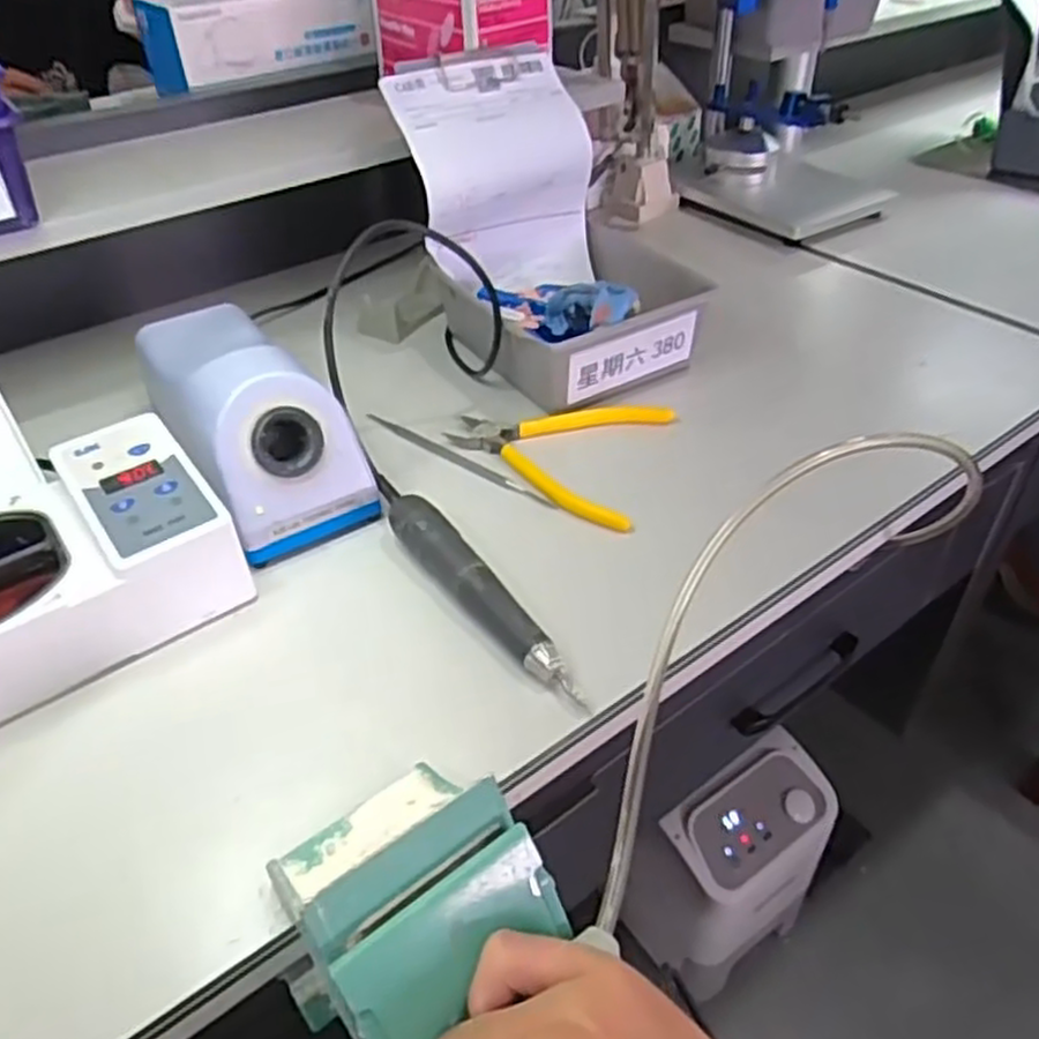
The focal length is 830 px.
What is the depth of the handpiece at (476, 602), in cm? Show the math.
Edges: (393, 498), (585, 709)
True size across the view ≈ 14.9 cm
Size in the image = √((585 - 393)² + (709 - 498)²) = 285 px
Distance from the camera = focal length × true size / size in the image = 830 × 14.9 / 285 = 43.4 cm
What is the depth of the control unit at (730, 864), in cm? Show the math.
Edges: (639, 943), (828, 778)
True size across the view ≈ 31.3 cm
Size in the image = √((828 - 639)² + (943 - 778)²) = 251 px
Distance from the camera = focal length × true size / size in the image = 830 × 31.3 / 251 = 103.5 cm
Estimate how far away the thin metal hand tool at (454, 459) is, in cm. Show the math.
Edges: (369, 415), (552, 505)
True size across the view ≈ 13.4 cm
Size in the image = √((552 - 369)² + (505 - 415)²) = 204 px
Distance from the camera = focal length × true size / size in the image = 830 × 13.4 / 204 = 54.5 cm
